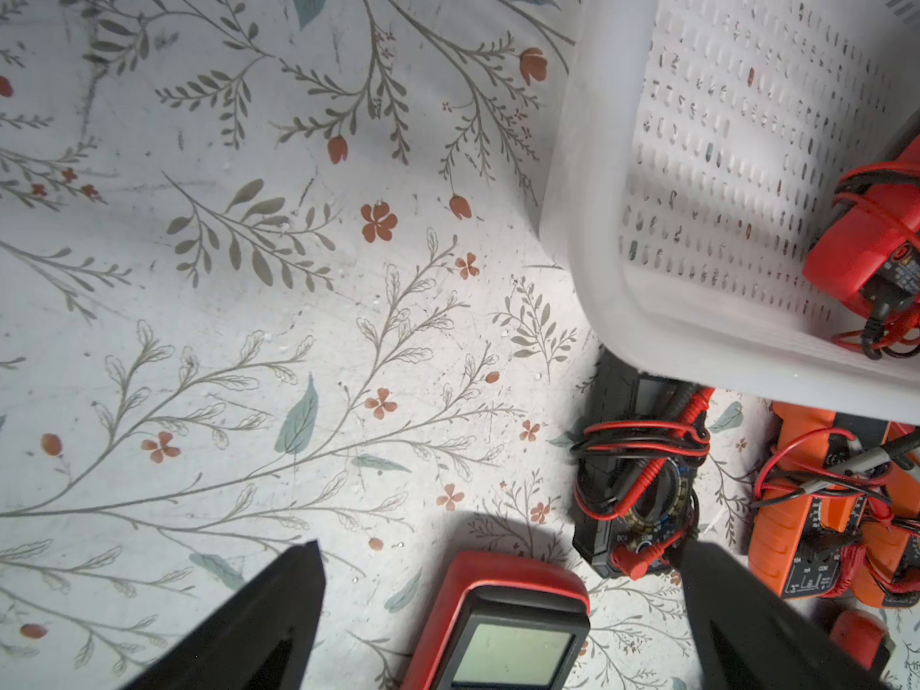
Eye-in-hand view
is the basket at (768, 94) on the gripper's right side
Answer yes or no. Yes
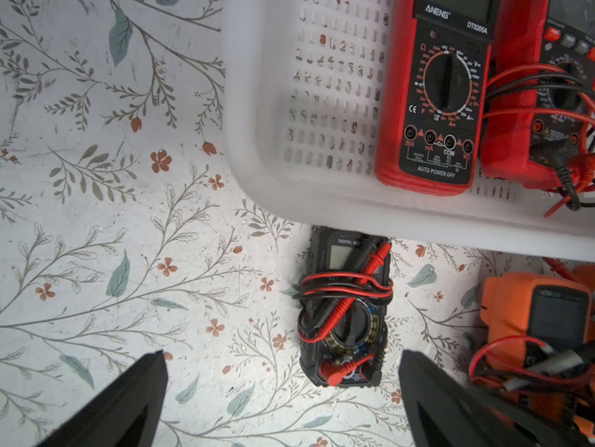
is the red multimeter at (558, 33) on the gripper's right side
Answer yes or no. Yes
